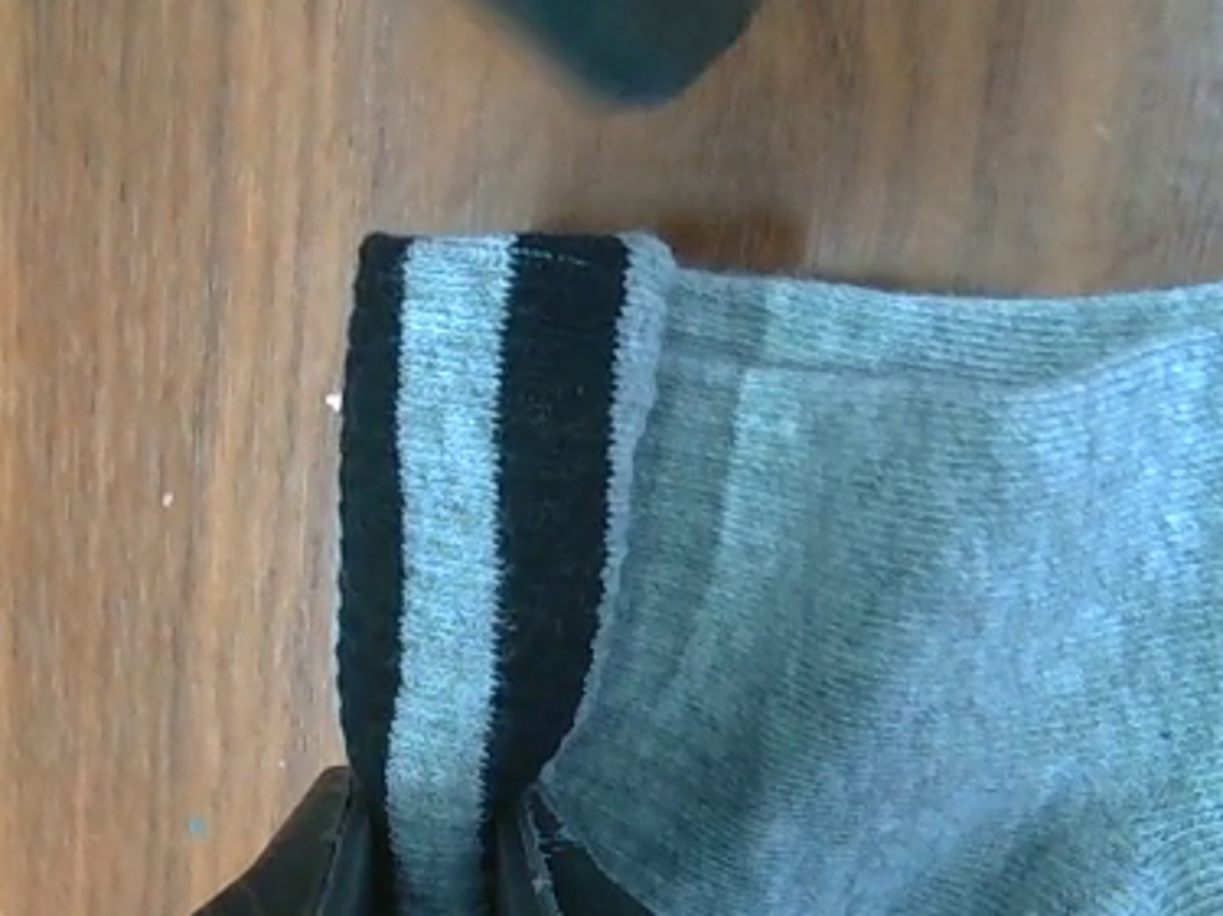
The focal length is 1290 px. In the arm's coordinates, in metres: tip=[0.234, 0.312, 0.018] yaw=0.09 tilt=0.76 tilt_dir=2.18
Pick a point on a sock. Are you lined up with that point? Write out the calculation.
Sock: pixel (986, 656)
Spot straight below the gripper: (483, 764)
Error right in the picture: about 0.057 m
Error up in the picture: about 0.023 m
Picture right, in the arm's axes = (cos(yaw), sin(yaw)) = (cos(0.09), sin(0.09)) = (0.996, 0.090)
Picture up, in the arm's axes = (-sin(yaw), cos(yaw)) = (-0.090, 0.996)
Move = error right * picture right + error up * picture up = 0.057 * (0.996, 0.090) + 0.023 * (-0.090, 0.996) = (0.055, 0.028) m
New position = tip + move = (0.234, 0.312) + (0.055, 0.028) = (0.289, 0.340) m
Distance to move = sqrt(0.055^2 + 0.028^2) = 0.062 m
Lined up (within 0.02 m)? 0.062 >= 0.02, so no
